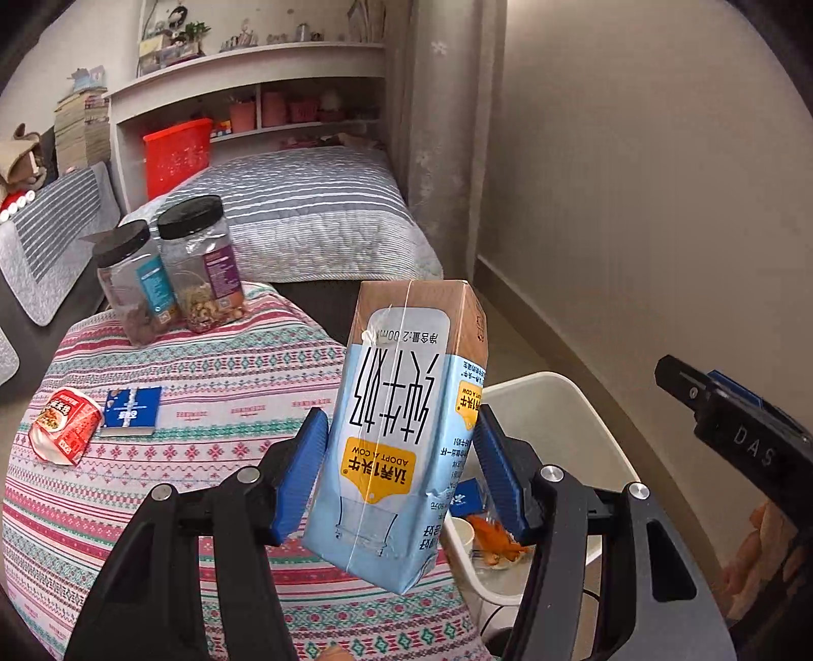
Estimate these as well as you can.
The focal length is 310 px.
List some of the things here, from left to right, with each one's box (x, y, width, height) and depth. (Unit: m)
- striped bedspread: [123, 146, 320, 136], 0.443 m
- red storage bin: [143, 118, 70, 82], 0.539 m
- clear jar with black lid: [157, 195, 87, 138], 0.310 m
- pink basket: [261, 92, 27, 35], 0.877 m
- pink basket: [289, 99, 30, 24], 0.942 m
- flat blue carton: [303, 281, 184, 313], 0.101 m
- white trash bin: [444, 372, 195, 234], 0.382 m
- flat blue carton: [449, 478, 36, 40], 0.409 m

